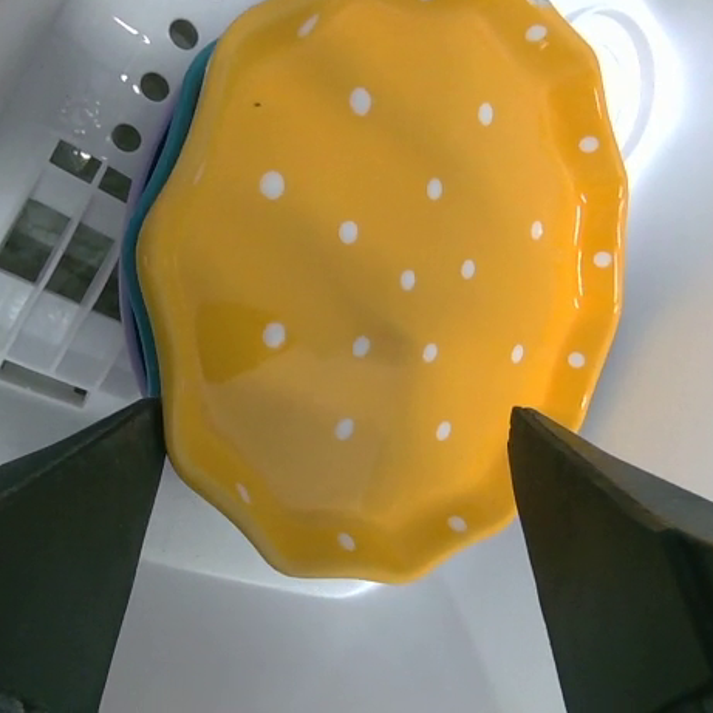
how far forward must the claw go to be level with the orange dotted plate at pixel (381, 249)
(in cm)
6.2 centimeters.
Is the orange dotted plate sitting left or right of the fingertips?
Right.
